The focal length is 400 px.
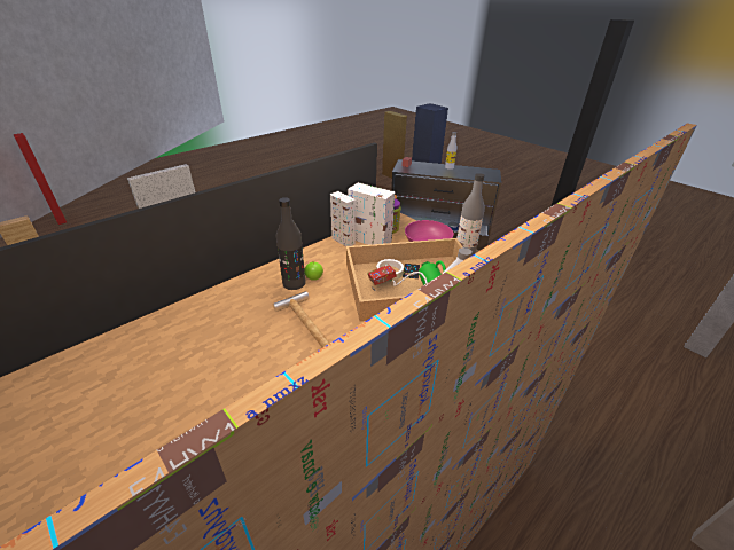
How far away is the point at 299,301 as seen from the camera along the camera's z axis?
122.2 centimetres

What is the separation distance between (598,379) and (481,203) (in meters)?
1.463

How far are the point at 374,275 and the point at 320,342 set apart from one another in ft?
1.016

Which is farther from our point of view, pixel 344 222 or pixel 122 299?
pixel 344 222

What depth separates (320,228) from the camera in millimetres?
1684

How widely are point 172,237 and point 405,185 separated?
5.486 feet

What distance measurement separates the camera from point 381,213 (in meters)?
1.408

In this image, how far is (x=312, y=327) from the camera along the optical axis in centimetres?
111.0

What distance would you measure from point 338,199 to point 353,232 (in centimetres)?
13.6

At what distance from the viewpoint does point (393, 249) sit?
139.3cm

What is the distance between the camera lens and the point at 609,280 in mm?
1030

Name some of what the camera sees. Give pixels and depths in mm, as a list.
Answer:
- bowl (427,230): 1575 mm
- box (382,274): 1267 mm
- bottle (471,217): 1364 mm
- hammer (302,315): 1149 mm

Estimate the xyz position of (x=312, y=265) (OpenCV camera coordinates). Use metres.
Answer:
(-0.179, -0.032, 1.299)

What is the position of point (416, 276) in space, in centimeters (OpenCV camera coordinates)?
(17.0, 0.6, 134.8)

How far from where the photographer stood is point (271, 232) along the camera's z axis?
4.969 ft

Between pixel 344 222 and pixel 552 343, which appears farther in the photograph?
pixel 344 222

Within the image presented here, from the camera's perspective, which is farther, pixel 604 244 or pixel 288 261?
pixel 288 261

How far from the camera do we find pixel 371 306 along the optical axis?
114.1 cm
